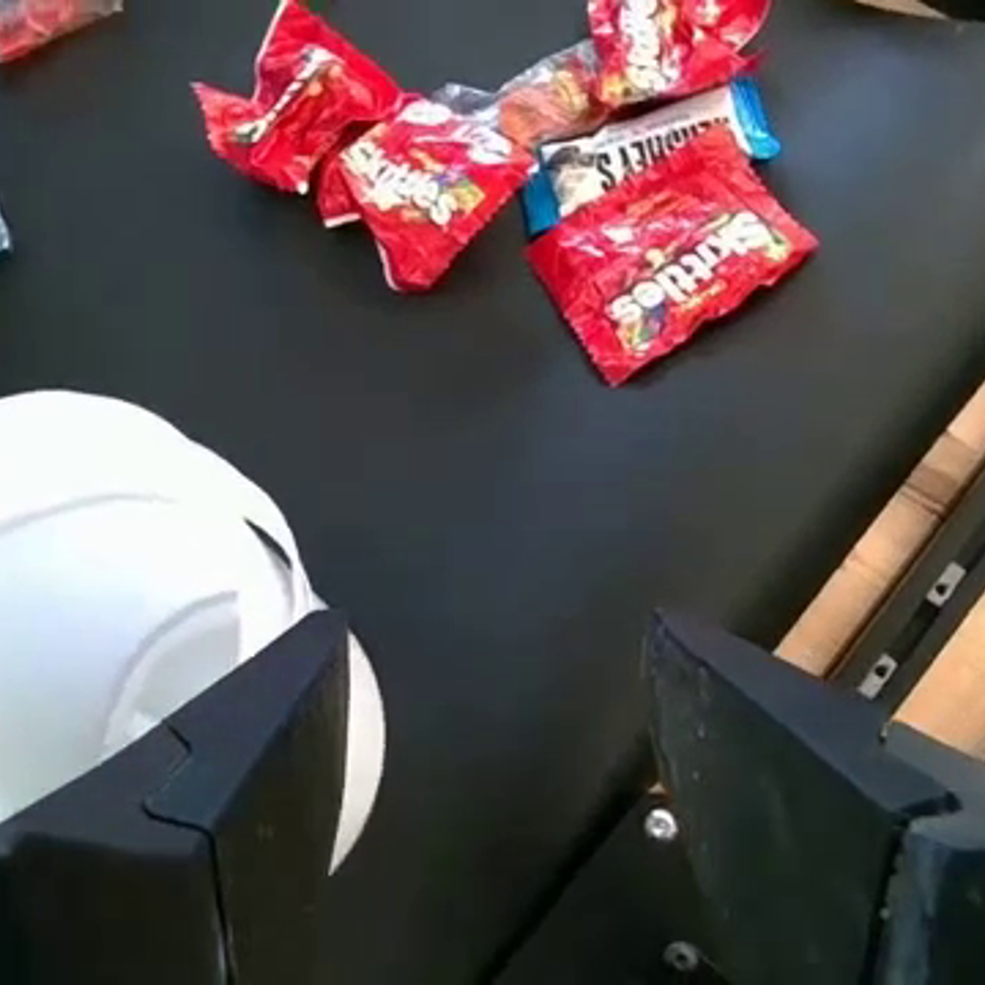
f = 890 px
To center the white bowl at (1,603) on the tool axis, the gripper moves 14 centimeters left and 7 centimeters down.
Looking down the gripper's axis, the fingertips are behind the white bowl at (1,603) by 14 centimeters.
